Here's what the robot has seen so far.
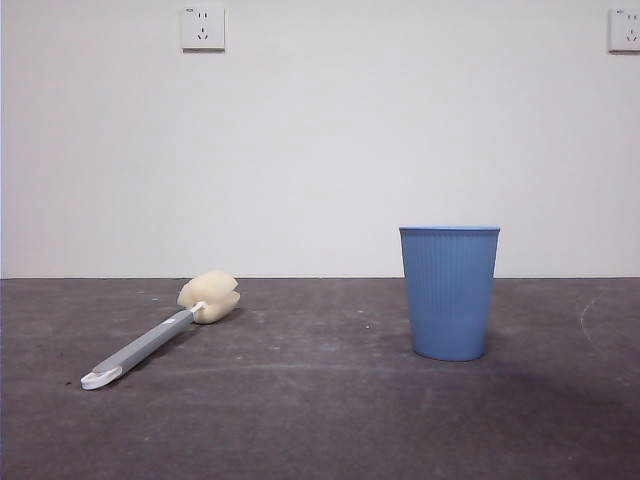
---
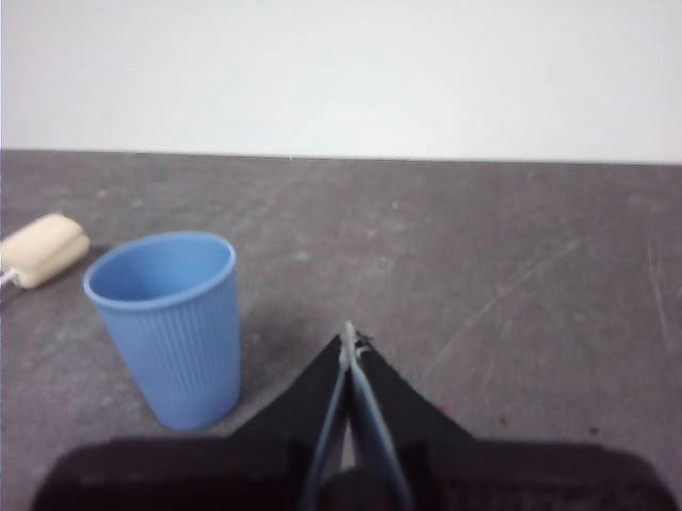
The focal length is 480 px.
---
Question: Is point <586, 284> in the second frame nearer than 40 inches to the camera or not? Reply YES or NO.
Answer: YES

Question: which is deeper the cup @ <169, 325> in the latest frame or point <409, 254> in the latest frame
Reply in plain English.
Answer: Point <409, 254> in the latest frame lies farther out.

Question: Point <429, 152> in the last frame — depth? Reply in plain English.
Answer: Depth: 28.9 inches.

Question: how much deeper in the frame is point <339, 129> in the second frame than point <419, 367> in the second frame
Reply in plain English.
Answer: Close to 15.6 inches.

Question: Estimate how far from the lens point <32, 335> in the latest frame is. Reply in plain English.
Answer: 15.6 inches from the camera.

